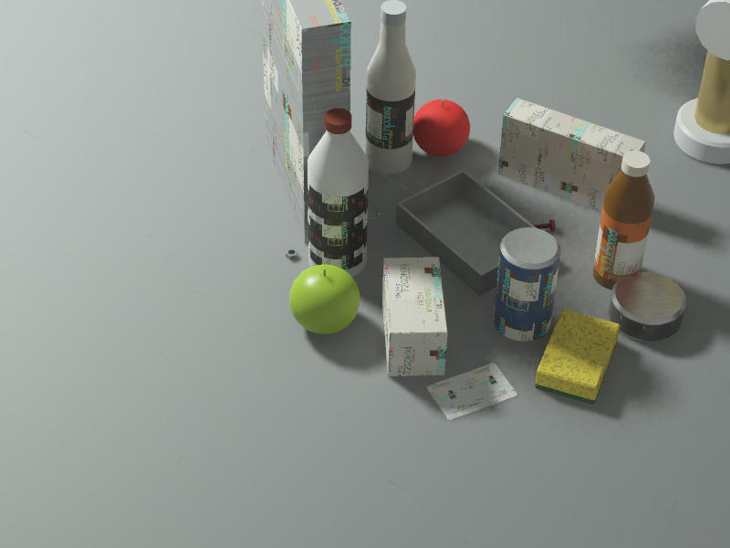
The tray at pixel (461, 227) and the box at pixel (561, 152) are 0.15 metres apart.
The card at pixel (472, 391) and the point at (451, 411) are 0.04 metres apart.
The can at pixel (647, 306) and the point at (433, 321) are 0.25 metres apart.
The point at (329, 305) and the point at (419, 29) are 0.62 metres apart.
